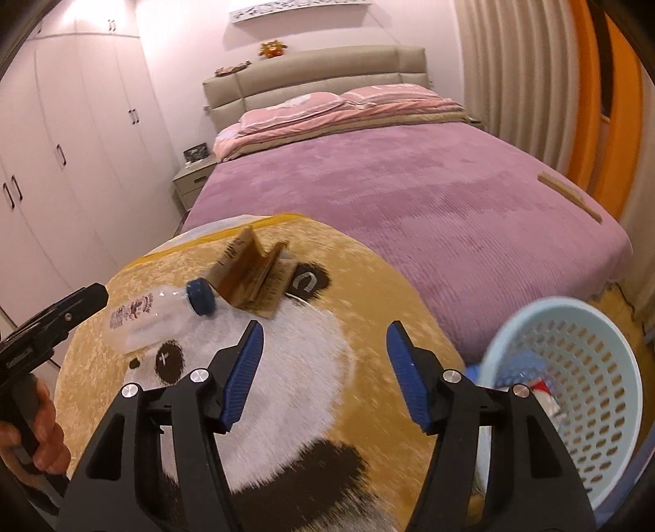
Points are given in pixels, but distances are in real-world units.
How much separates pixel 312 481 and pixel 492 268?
52.9 cm

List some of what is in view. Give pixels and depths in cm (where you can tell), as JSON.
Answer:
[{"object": "clear plastic bottle", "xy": [153, 313]}, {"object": "perforated basket", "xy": [573, 368]}, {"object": "plush rug", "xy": [335, 286], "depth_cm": 25.3}]

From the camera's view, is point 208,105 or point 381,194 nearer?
point 381,194

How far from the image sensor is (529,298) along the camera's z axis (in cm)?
40.3

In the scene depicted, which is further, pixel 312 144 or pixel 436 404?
pixel 312 144

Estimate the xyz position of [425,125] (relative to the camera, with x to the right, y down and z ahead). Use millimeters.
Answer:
(627, -892, 1339)

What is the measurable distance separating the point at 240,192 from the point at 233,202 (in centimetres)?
7.7

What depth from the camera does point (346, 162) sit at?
3.262 ft

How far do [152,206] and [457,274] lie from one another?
6.430 feet

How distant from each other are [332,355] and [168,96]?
99.93 inches

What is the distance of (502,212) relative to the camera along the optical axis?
1.987 feet

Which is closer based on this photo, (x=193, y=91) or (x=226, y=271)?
(x=226, y=271)

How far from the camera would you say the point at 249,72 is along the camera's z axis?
1481 millimetres

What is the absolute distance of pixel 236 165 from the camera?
125.6 cm

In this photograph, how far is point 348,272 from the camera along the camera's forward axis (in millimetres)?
263

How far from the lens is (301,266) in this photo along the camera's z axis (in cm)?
28.2

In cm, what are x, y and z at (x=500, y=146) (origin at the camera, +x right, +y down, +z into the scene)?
(94.2, -65.2, 101.8)

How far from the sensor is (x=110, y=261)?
1.018 metres
